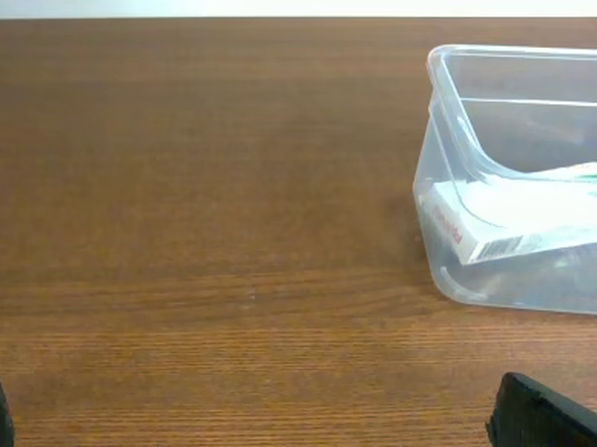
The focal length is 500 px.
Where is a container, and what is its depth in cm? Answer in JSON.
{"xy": [536, 109], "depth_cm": 32.7}
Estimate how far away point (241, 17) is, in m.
0.581
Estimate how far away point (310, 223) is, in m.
0.334
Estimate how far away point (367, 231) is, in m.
0.329
